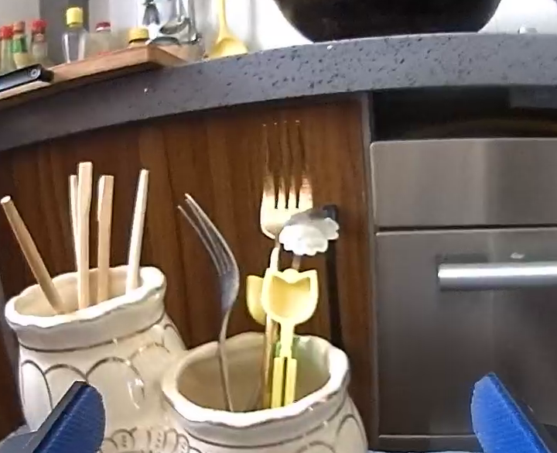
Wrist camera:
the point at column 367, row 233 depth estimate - 41.4 centimeters
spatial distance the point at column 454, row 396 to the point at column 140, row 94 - 41.1 centimeters
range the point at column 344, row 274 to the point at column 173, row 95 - 22.0 centimeters
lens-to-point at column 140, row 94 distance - 41.4 centimeters
